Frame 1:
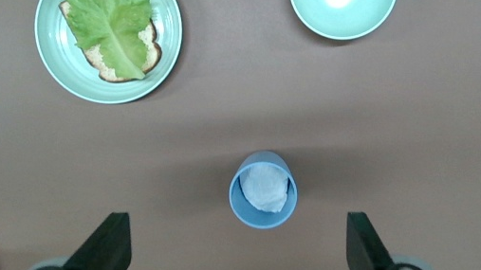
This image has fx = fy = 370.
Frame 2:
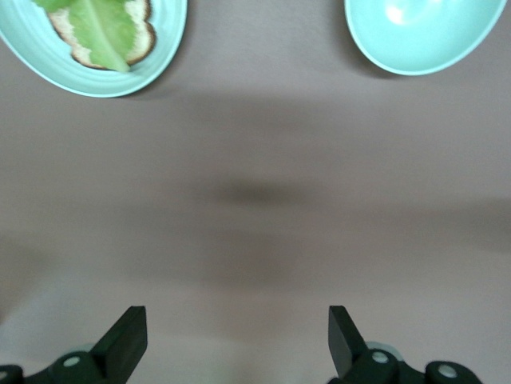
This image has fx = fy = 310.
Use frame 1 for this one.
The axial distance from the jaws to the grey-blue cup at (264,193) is 30 cm.
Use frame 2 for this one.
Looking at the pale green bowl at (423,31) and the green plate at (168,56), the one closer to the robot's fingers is the green plate.
